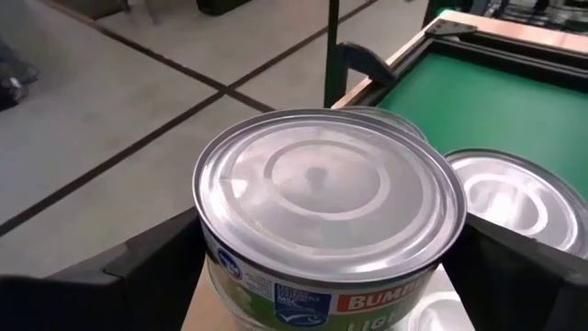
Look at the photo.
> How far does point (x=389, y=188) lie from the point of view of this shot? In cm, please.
9.7 centimetres from the camera.
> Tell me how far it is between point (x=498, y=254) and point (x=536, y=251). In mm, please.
Around 8 millimetres.
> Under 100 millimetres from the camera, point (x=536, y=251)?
Yes
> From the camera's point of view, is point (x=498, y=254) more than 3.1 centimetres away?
Yes
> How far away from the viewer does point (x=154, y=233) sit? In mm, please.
Estimated at 79 millimetres.
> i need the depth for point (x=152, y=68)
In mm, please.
Its depth is about 2177 millimetres.
